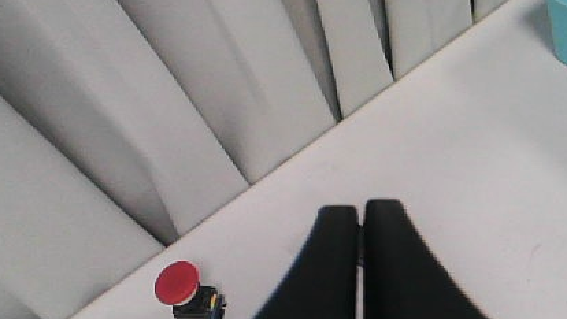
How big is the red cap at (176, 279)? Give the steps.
Real size ~ 3.6 cm
Edges: (176, 262), (176, 304)
Size in the image = 304 - 262 = 42 px
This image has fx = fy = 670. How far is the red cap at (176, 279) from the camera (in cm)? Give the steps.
Distance = focal length * real size / size in the image = 670 * 3.6 / 42 = 57.4 cm
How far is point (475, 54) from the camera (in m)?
0.777
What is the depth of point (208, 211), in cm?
69.9
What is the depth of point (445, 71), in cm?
77.0
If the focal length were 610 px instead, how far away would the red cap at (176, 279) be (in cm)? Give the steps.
Distance = focal length * real size / size in the image = 610 * 3.6 / 42 = 52.3 cm
